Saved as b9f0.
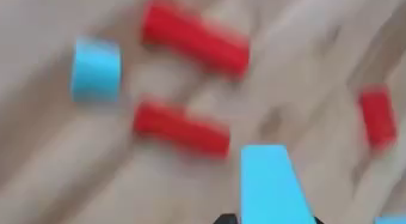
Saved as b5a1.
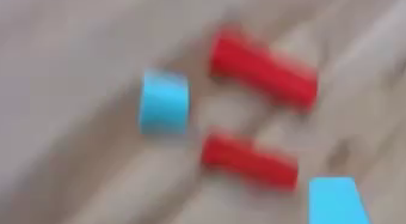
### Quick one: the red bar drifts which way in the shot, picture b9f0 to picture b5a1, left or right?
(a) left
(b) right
b

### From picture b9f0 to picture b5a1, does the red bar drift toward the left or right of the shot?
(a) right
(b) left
a

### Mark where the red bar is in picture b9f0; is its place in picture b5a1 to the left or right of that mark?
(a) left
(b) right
b

